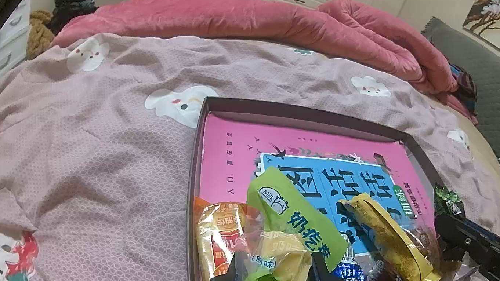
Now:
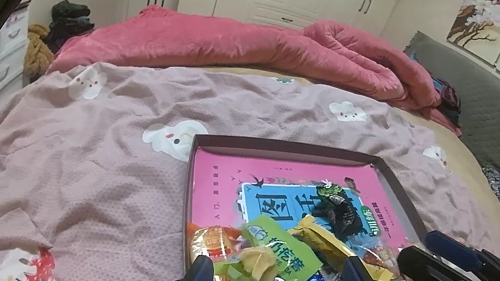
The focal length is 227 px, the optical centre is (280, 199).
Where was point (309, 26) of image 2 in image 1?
[324, 4]
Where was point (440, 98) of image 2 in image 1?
[457, 84]
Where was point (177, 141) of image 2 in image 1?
[184, 106]
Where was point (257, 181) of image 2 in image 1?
[279, 152]
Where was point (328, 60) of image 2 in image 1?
[346, 37]
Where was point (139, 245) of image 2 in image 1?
[134, 226]
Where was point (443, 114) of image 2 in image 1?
[459, 100]
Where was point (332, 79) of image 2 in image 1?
[350, 56]
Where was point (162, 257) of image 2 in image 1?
[161, 241]
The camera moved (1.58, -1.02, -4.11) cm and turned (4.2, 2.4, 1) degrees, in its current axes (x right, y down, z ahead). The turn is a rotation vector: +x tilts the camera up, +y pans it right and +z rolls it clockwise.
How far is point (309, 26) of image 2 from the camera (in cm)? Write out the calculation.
In image 1: (324, 4)
Lens distortion: too large to triangulate
Estimated depth ≈ 77.8 cm
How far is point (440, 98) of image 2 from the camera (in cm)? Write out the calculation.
In image 1: (457, 84)
Lens distortion: too large to triangulate
Estimated depth ≈ 105.6 cm
